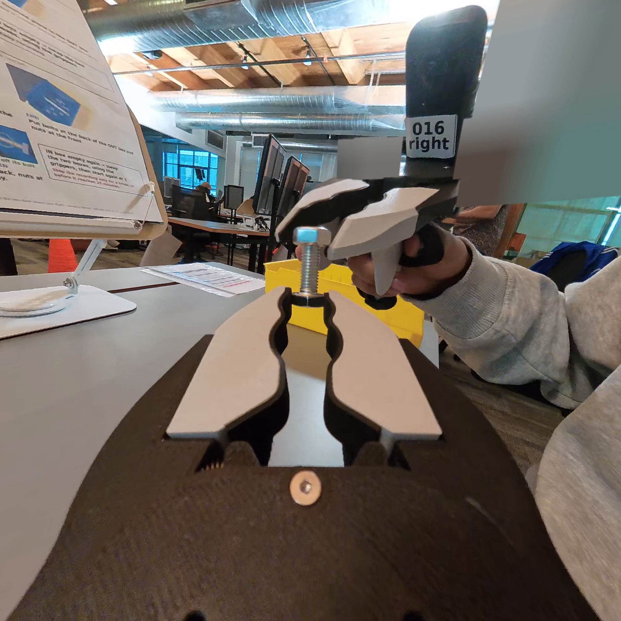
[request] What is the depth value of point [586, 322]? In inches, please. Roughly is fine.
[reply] Approx. 11 in
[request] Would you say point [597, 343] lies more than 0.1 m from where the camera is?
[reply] Yes
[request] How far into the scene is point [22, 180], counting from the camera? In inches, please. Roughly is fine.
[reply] Approx. 11 in
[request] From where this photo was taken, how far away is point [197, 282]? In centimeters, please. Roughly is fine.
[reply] Approx. 66 cm
